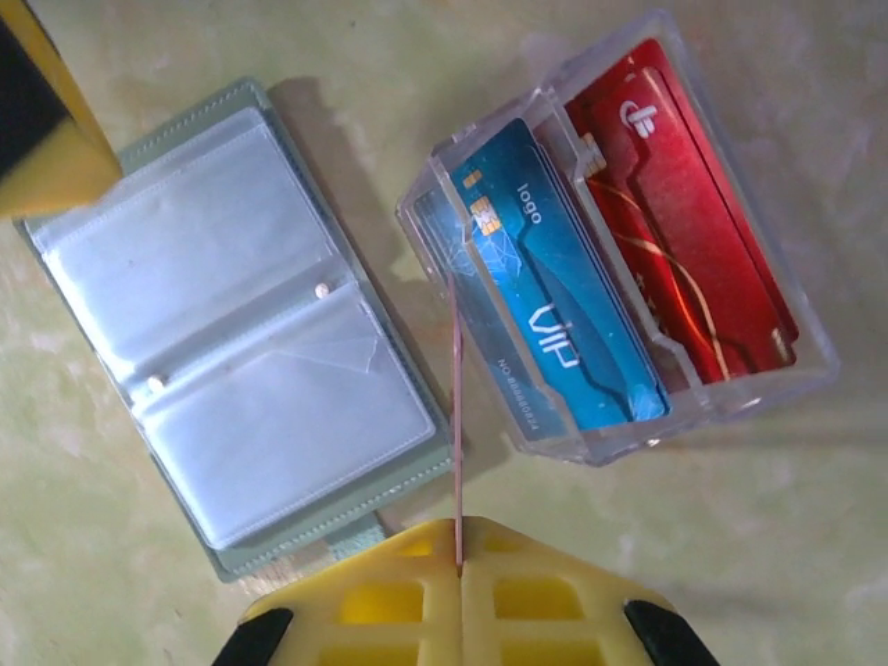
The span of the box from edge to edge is 0.094 m.
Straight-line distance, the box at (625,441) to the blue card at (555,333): 0.038 m.
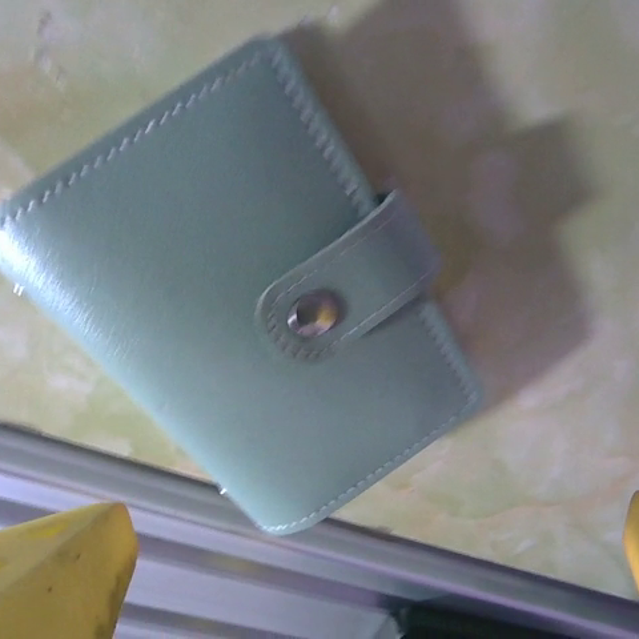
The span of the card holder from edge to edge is 0.071 m.
